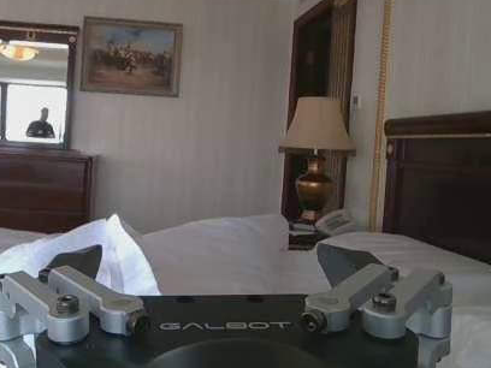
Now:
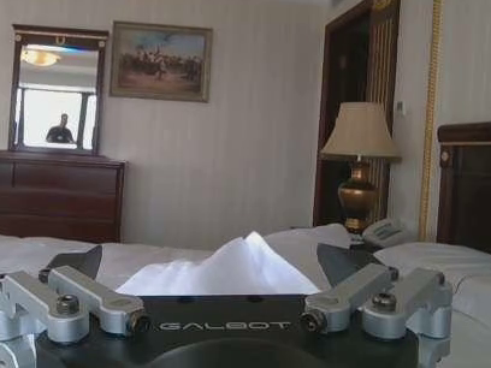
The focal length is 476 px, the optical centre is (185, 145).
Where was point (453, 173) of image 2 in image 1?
[396, 165]
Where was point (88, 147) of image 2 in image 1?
[58, 141]
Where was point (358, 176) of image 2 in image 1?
[314, 169]
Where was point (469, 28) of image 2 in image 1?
[415, 24]
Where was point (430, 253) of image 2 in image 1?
[367, 241]
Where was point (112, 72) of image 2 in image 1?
[83, 67]
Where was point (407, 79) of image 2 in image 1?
[362, 75]
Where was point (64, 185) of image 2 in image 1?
[32, 179]
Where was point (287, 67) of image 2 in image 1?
[256, 63]
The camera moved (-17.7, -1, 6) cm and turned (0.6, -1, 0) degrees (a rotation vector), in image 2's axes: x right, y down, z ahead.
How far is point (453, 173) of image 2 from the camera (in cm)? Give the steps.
In image 1: (396, 165)
Lens distortion: small
Without the rotation = (396, 165) rotated by (-0.6, 1, 0) degrees = (406, 170)
Shift in x = 406 - 453 = -47 px
Pixels from centre = 406 - 185 = 221 px
Depth = (focal length * move right - pixels from centre * move ahead) / shift = (476 * (-17.7) - 221 * 6) / (-47) = (-8425.2 - 1326) / (-47) = -9751.2 / (-47) = 207.5 cm
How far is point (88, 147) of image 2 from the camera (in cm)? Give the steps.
In image 1: (58, 141)
Lens distortion: small
Without the rotation = (58, 141) rotated by (-0.6, 1, 0) degrees = (67, 146)
Shift in x = 67 - 88 = -21 px
Pixels from centre = 67 - 185 = -118 px
Depth = (focal length * move right - pixels from centre * move ahead) / shift = (476 * (-17.7) - (-118) * 6) / (-21) = (-8425.2 - (-708)) / (-21) = -7717.2 / (-21) = 367.5 cm
